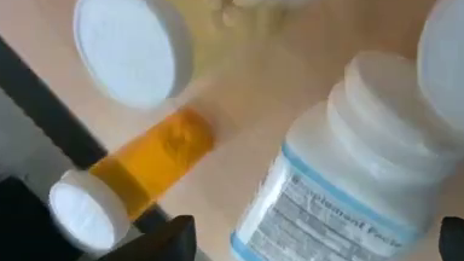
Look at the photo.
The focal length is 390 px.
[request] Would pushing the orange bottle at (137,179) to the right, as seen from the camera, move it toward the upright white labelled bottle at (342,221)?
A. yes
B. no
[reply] A.
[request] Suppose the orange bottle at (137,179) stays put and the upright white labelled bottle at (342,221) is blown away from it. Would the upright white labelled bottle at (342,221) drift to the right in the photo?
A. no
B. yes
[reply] B.
